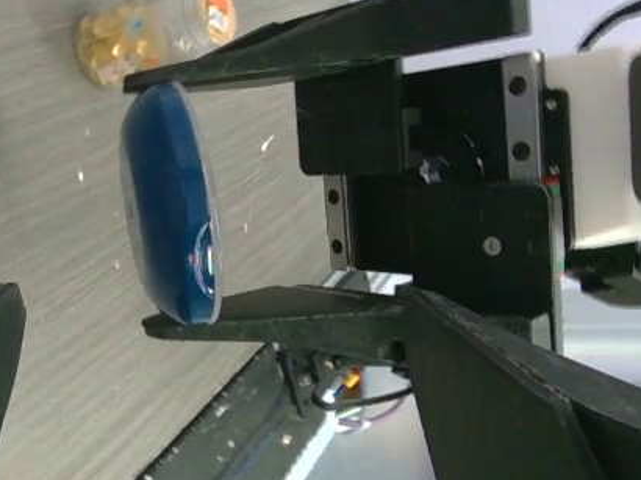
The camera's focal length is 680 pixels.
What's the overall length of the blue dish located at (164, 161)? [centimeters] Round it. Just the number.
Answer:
7
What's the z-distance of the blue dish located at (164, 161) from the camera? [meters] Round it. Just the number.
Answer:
0.18
